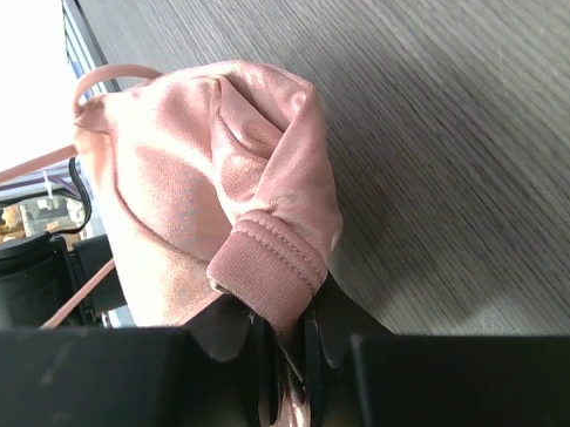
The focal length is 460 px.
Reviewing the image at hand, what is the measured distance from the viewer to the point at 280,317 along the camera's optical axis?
90mm

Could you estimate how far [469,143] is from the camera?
112mm

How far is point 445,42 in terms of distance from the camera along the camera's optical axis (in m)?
0.110

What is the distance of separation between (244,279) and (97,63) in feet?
1.375

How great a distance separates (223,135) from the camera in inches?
4.78

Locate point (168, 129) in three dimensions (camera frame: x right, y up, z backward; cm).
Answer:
(-3.5, 2.5, -13.8)

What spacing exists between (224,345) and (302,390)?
0.037 m

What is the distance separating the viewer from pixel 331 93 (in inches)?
5.99

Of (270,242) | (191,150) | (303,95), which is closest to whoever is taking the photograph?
(270,242)

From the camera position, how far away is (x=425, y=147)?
0.124 meters

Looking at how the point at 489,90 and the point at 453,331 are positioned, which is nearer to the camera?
the point at 489,90

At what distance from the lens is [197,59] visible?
0.238 metres

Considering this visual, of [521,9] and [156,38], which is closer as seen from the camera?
[521,9]

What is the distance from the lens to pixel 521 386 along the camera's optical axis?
0.032 m

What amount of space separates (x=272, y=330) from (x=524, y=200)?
6.4 cm

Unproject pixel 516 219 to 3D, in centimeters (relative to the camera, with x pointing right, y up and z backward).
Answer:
(5.5, -0.2, -10.6)

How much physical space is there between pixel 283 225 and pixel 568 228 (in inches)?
2.41

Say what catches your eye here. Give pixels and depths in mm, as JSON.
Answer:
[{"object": "pink bra", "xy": [214, 182], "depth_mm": 132}]
